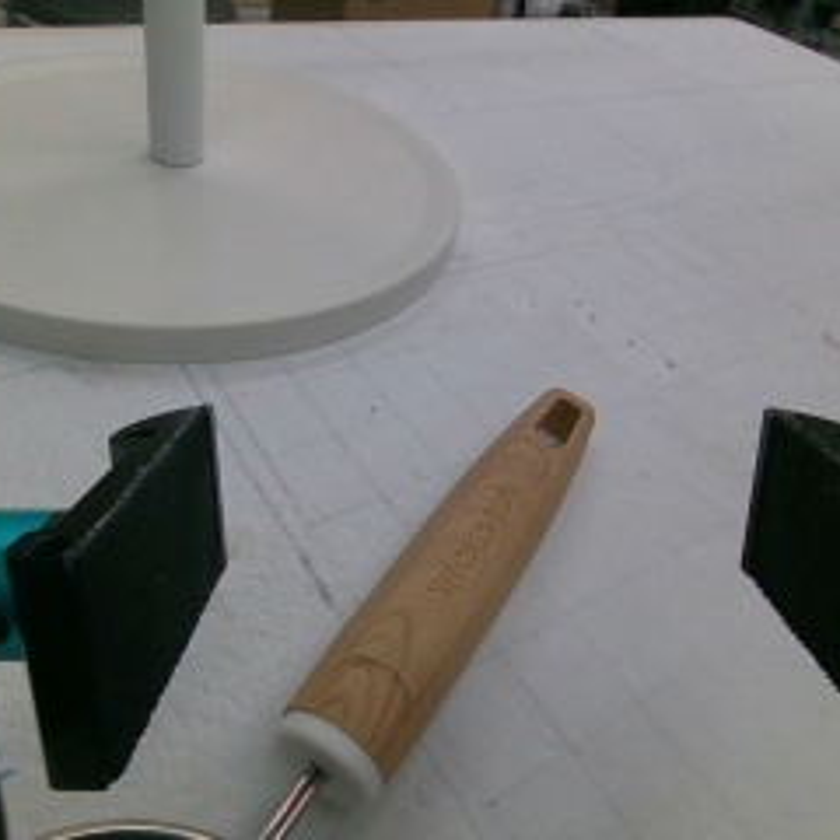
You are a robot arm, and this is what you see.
Q1. How wide is the wooden handle at (x=442, y=586), for grasping purposes (cm)? Roughly is fine. Answer in a sentence.
A1. The true width of the wooden handle at (x=442, y=586) is 2 centimetres.

Q2. How far is the wooden handle at (x=442, y=586) from me, looking through this camera (cm)? Roughly is fine. Answer in a sentence.
A2. The distance between the camera and the wooden handle at (x=442, y=586) comes out to 15 centimetres.

